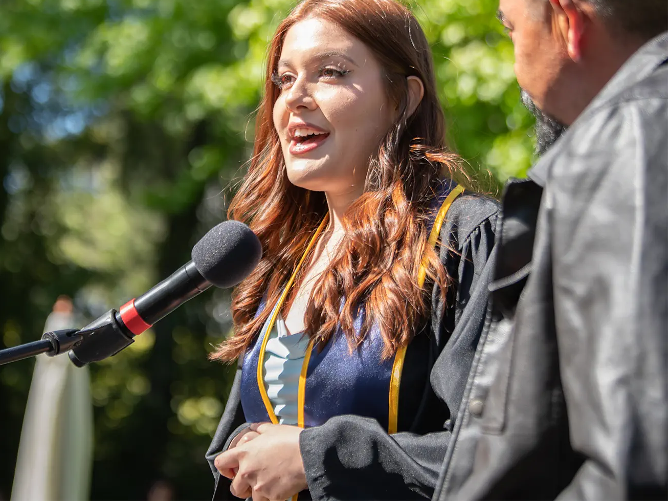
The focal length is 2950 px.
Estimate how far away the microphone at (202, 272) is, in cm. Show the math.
Edge pixels: (77, 366), (252, 231)
True size parallel to the image plane ≈ 22.2 cm
Size in pixels = sqrt((252 - 77)^2 + (366 - 231)^2) = 221 px
Distance from the camera = focal length * true size / size in pixels = 2950 * 22.2 / 221 = 296.3 cm
